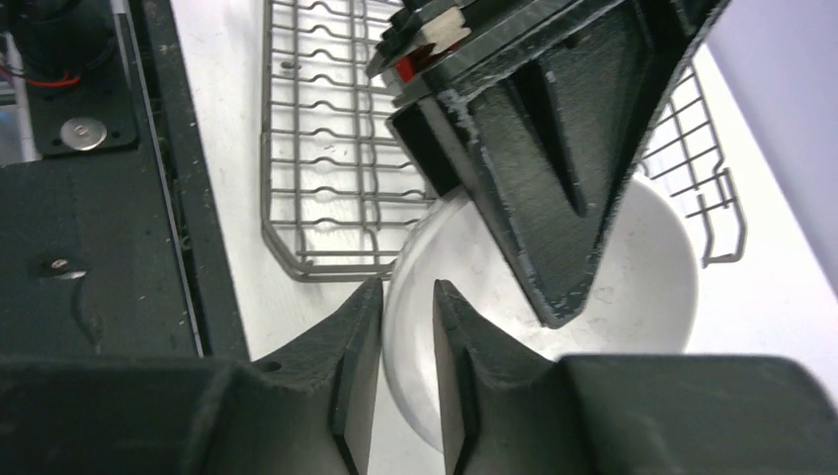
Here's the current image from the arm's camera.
lateral correction for the dish rack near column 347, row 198 ... Left.
sideways offset of the plain white bowl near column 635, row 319 from fingertips ... Right by 0.089 m.
the dish rack distance along gripper axis ... 0.199 m.
depth reading for the plain white bowl ... 0.166 m.
